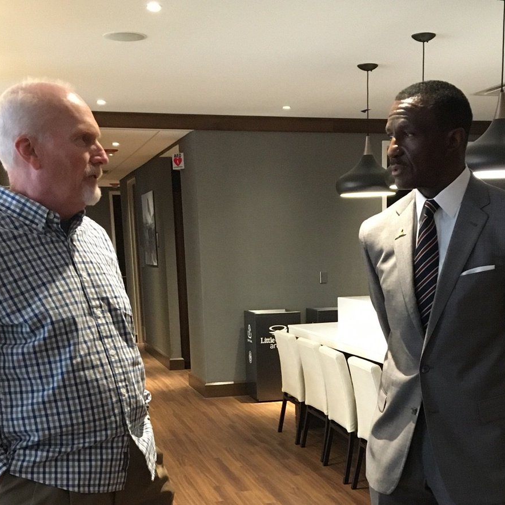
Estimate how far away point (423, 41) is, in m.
3.66
